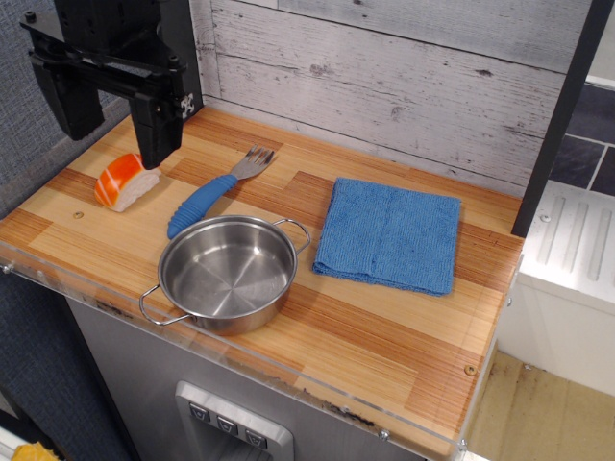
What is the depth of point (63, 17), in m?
0.283
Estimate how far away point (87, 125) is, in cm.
35.0
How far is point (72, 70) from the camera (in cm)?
31.6
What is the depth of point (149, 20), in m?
0.306
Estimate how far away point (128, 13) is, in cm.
29.0
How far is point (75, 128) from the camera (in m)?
0.341
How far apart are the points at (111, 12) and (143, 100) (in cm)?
4.3
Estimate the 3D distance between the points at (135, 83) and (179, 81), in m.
0.029
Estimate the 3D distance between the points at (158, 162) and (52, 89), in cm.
7.0
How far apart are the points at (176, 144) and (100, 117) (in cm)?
5.9
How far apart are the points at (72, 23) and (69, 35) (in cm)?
0.8
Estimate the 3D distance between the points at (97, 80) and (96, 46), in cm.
2.9
